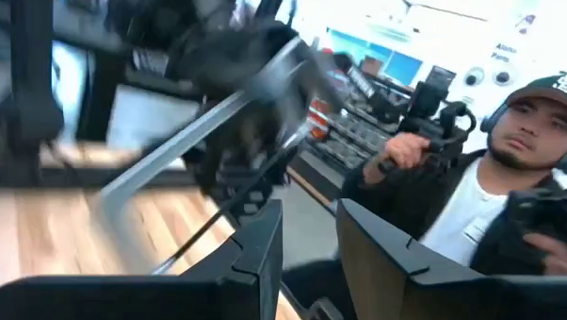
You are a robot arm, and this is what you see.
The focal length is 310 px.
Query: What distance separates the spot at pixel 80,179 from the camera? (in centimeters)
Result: 59.2cm
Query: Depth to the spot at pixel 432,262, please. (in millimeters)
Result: 61mm
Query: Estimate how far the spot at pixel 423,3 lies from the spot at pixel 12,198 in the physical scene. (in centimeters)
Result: 437.3cm
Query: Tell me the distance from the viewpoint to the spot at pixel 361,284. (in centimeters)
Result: 8.0cm
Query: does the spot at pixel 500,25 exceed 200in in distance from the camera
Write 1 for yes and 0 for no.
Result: 0
